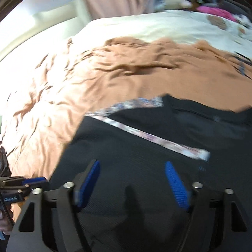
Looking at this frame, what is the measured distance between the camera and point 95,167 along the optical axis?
10.2cm

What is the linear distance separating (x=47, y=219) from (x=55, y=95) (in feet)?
1.577

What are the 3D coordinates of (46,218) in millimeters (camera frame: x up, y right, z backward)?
(-53, -48, -46)

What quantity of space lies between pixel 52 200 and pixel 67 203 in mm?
17

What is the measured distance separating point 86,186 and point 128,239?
4.19 inches

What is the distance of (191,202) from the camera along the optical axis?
5.7cm

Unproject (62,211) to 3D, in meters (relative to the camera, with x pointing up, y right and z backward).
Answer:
(-0.044, -0.035, -0.048)

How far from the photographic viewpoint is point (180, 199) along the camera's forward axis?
0.069m

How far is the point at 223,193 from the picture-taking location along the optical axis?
2.21 inches

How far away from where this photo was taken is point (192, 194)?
0.207 ft

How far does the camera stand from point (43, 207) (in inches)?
1.99

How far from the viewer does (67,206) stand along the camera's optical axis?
0.172 ft

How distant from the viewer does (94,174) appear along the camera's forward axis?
0.097 metres

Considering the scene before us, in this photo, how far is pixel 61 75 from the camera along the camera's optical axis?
18.65 inches

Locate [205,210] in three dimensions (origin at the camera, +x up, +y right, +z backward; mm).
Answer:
(-45, 42, -45)

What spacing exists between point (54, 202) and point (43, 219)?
17 mm
